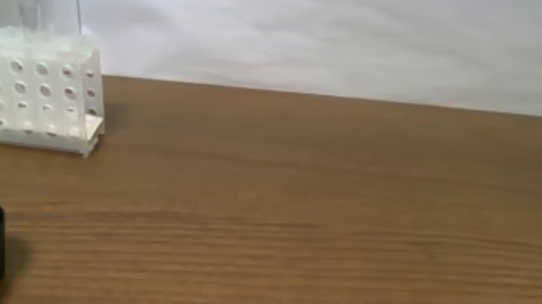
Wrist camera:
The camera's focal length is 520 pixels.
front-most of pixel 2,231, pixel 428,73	Pixel 2,231
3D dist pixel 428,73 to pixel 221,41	0.25 m
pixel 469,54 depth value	0.63 m
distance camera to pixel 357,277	0.37 m
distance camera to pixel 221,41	0.61 m
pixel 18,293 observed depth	0.31 m
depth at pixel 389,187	0.48 m
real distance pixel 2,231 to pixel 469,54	0.53 m
